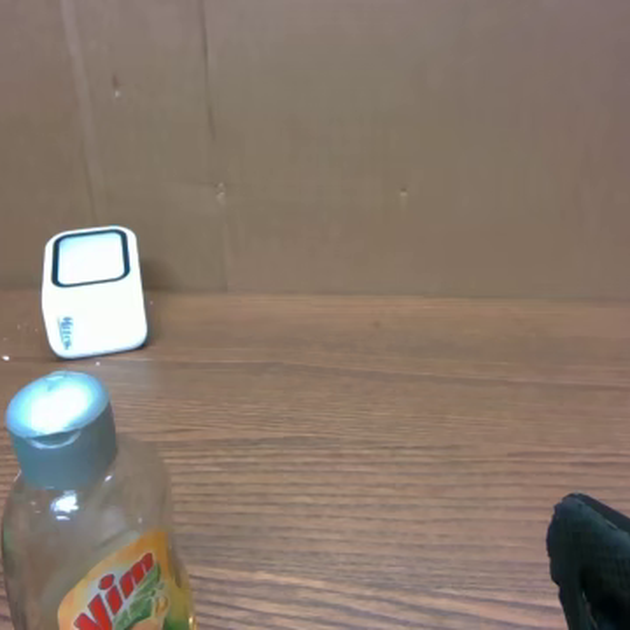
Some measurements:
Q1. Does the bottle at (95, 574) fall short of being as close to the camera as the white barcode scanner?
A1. no

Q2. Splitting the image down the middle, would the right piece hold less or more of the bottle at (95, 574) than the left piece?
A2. less

